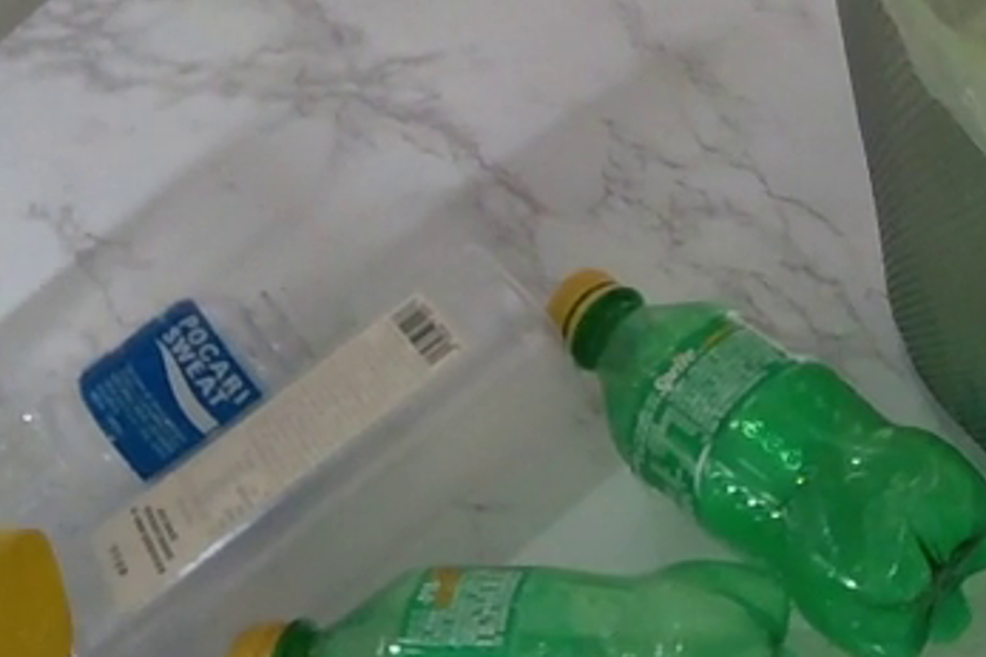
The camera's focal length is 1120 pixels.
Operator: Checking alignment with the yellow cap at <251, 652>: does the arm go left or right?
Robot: left
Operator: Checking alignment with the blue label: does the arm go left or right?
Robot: left
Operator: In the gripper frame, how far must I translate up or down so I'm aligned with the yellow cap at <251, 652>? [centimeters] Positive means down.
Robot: 18.6
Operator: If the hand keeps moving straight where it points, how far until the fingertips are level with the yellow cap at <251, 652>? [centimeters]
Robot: 15.8
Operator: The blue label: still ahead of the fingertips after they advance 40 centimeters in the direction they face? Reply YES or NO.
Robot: NO.
